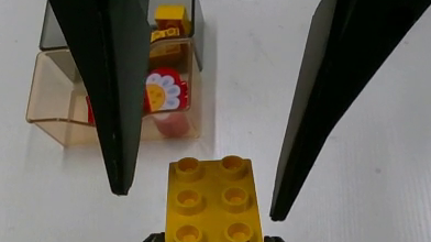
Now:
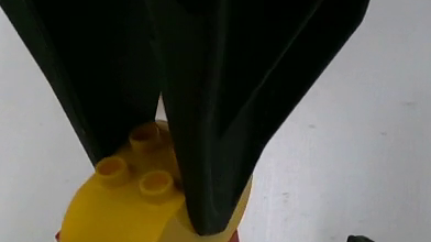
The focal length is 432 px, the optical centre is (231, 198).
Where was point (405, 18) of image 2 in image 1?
hidden
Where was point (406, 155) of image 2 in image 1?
[334, 183]
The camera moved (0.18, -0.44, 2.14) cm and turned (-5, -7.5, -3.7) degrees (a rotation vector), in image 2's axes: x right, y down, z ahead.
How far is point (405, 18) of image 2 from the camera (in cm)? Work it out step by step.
Same point in image 1: hidden, so can't triangulate
Estimated depth ~ 40.0 cm
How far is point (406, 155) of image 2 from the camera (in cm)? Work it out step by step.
Same point in image 1: (334, 183)
Lens distortion: small
Without the rotation = (334, 183) rotated by (5, 7.5, 3.7) degrees = (399, 153)
Disparity in x = 399 - 406 = -7 px, too small to triangulate
Estimated depth ~ 36.8 cm
